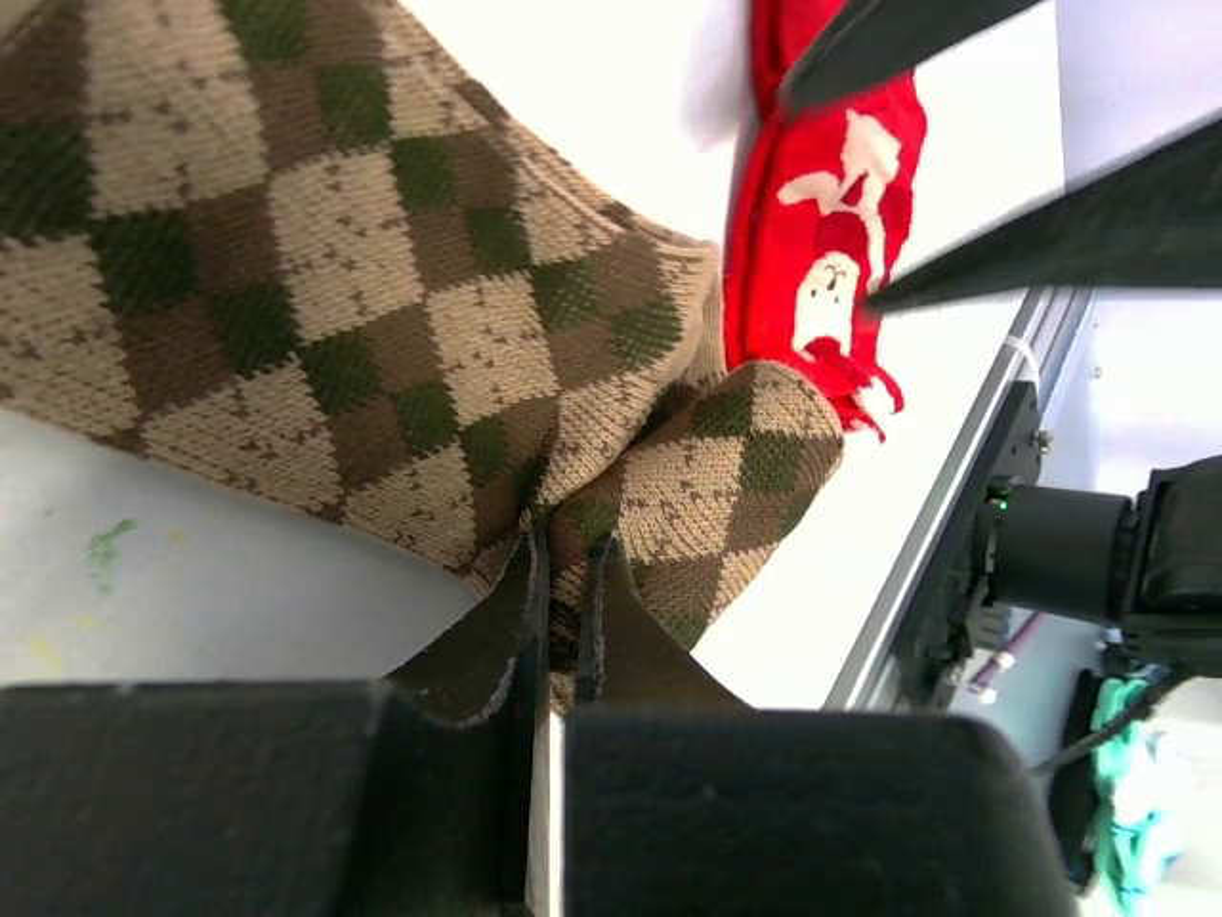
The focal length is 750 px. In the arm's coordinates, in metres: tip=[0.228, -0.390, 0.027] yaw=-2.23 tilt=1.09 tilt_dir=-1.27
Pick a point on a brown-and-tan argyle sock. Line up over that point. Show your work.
Brown-and-tan argyle sock: at (302, 277)
Spot straight below the gripper: (555, 547)
Gap right in the picture ≈ -0.054 m
Gap up in the picture ≈ 0.047 m
Picture right, in the arm's axes = (cos(yaw), sin(yaw)) = (cos(-2.23), sin(-2.23)) = (-0.612, -0.790)
Picture up, in the arm's axes = (-sin(yaw), cos(yaw)) = (0.790, -0.612)
Move = gap right × picture right + gap up × picture up = -0.054 × (-0.612, -0.790) + 0.047 × (0.790, -0.612) = (0.070, 0.014) m
Goal = tip + move = (0.228, -0.390) + (0.070, 0.014) = (0.298, -0.376) m
Length of the move = √(0.070² + 0.014²) = 0.071 m
Lined up before moving (within 0.02 m)? 0.071 ≥ 0.02, so no
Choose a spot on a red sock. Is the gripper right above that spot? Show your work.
Red sock: at (821, 224)
Spot straight below the gripper: (555, 547)
Gap right in the picture ≈ 0.104 m
Gap up in the picture ≈ 0.084 m
Picture right, in the arm's axes = (cos(yaw), sin(yaw)) = (cos(-2.23), sin(-2.23)) = (-0.612, -0.790)
Picture up, in the arm's axes = (-sin(yaw), cos(yaw)) = (0.790, -0.612)
Move = gap right × picture right + gap up × picture up = 0.104 × (-0.612, -0.790) + 0.084 × (0.790, -0.612) = (0.003, -0.134) m
Goal = tip + move = (0.228, -0.390) + (0.003, -0.134) = (0.231, -0.524) m
Length of the move = √(0.003² + (-0.134)²) = 0.134 m
Lined up (within 0.02 m)? 0.134 ≥ 0.02, so no
